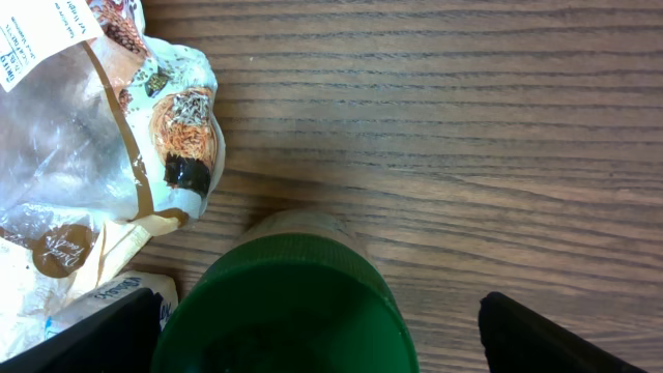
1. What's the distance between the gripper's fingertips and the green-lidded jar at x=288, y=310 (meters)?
roughly 0.02 m
